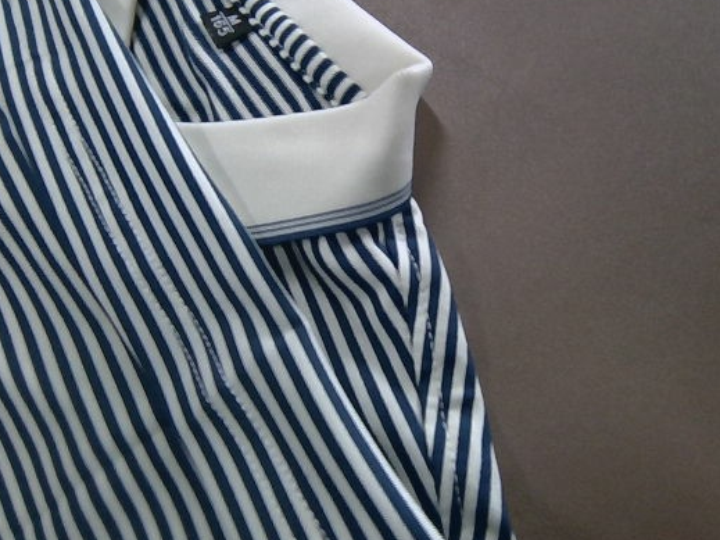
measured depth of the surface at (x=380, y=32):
19.9 centimetres
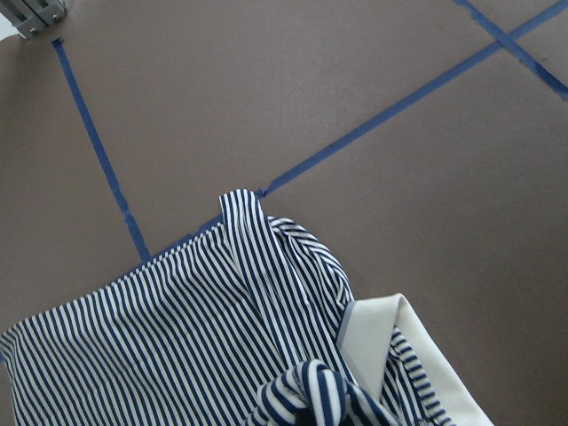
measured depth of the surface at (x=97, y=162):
44.0 centimetres
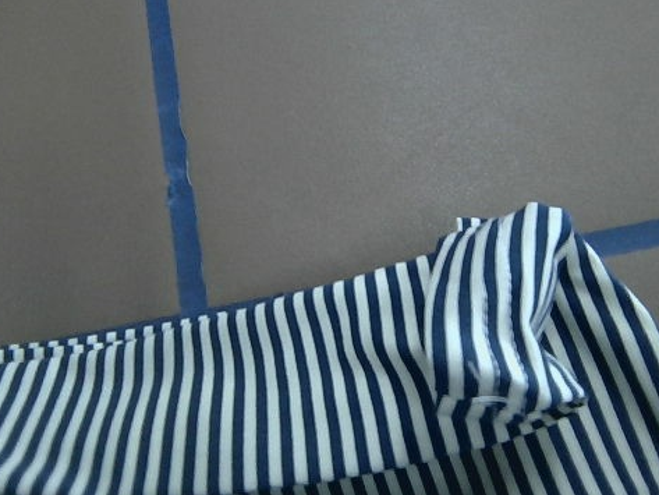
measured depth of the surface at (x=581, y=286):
20.9 centimetres
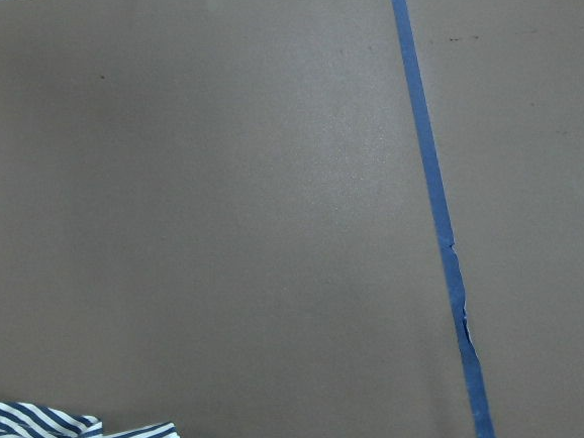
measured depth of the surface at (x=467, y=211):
29.5 centimetres
